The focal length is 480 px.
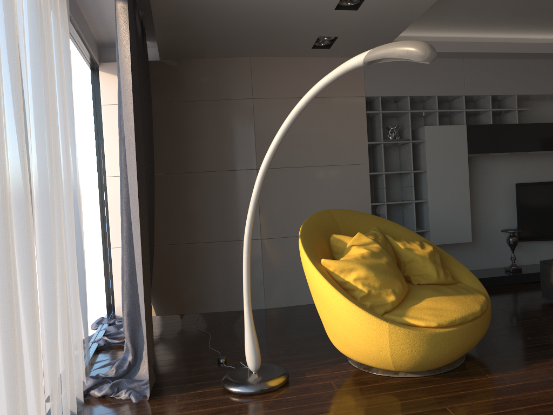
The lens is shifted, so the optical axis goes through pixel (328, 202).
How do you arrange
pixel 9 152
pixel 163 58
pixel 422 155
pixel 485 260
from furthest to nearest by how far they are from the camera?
pixel 485 260 > pixel 422 155 > pixel 163 58 > pixel 9 152

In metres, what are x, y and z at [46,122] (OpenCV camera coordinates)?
(-1.31, -0.37, 2.20)

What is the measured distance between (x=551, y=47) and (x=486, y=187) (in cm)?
168

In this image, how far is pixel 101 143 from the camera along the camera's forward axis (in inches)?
186

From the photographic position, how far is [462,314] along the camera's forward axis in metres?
2.79

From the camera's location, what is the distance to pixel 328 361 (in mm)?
3190

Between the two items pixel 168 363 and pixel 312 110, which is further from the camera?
pixel 312 110

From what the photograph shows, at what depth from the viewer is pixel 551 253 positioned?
19.3 feet

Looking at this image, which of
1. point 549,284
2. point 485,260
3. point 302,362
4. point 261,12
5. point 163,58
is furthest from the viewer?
point 485,260

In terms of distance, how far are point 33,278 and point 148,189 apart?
6.86 ft

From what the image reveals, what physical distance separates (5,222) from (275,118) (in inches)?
130

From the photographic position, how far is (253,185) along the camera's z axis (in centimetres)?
470

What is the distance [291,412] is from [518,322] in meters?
2.19

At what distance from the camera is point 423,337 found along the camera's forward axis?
2.57 metres

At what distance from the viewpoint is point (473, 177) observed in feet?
18.5

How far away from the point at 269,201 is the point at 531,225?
3.15 meters

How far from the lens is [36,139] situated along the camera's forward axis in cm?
217

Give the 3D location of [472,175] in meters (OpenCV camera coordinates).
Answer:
(1.70, -0.32, 5.62)

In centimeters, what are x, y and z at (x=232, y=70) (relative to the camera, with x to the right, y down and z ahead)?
(-94, -130, 467)

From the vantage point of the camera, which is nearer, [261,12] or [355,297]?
[355,297]

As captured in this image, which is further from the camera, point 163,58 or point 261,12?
point 163,58

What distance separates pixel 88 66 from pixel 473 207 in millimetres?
4303

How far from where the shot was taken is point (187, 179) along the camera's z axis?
4668 millimetres
